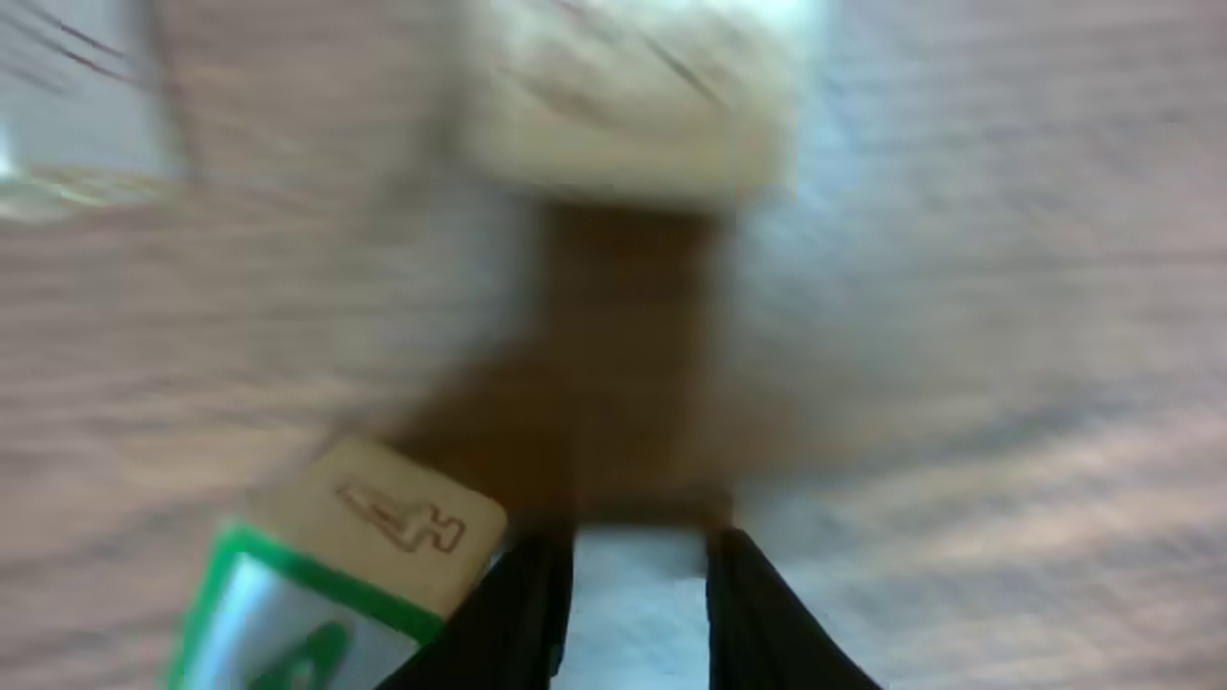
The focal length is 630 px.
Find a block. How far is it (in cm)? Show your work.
Location: (637, 92)
Opposite edges: (472, 103), (800, 103)
Span in pixels = 800 - 472 = 328 px
Actual span: about 4.6 cm
Distance = focal length * actual span / span in pixels = 630 * 4.6 / 328 = 8.8 cm
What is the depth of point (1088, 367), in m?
0.090
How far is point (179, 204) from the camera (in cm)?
9.2
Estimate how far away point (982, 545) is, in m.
0.096
